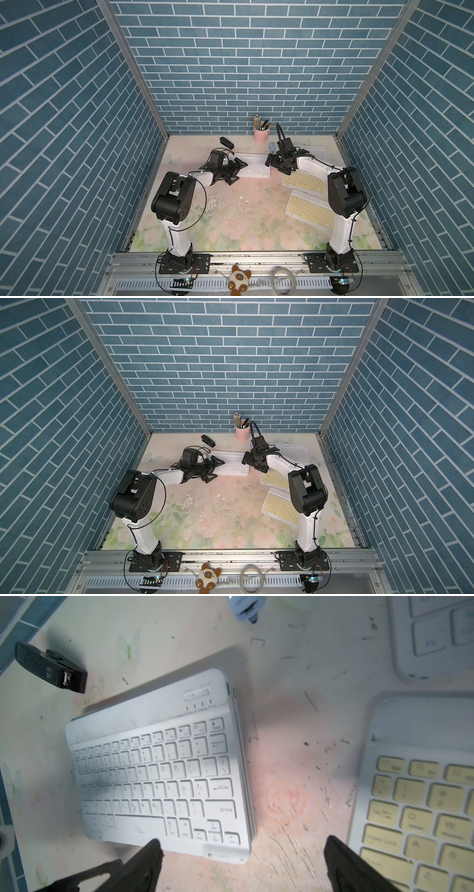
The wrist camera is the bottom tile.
If I want the fingers aimed exactly at the black stapler near x=50, y=669, how do I shift them without going forward?
(A) left 245 millimetres, then up 78 millimetres
(B) right 245 millimetres, then down 78 millimetres
(C) left 245 millimetres, then down 78 millimetres
(D) right 245 millimetres, then up 78 millimetres
(A)

Quick check: fingertips to the black stapler near x=50, y=669, along the approach axis, how far?
(A) 343 millimetres
(B) 241 millimetres
(C) 170 millimetres
(C)

